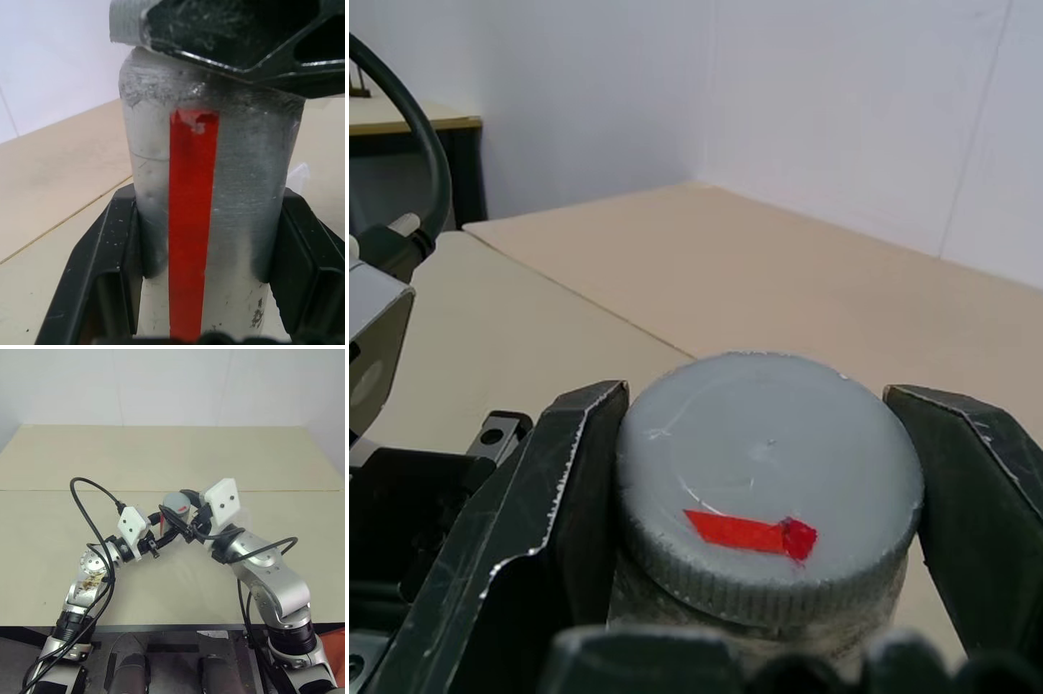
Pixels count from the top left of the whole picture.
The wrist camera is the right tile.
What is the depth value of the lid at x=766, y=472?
It's about 7.9cm away.
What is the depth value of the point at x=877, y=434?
It's about 8.6cm away.
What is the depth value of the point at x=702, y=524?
It's about 7.3cm away.
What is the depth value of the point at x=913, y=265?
It's about 64.3cm away.
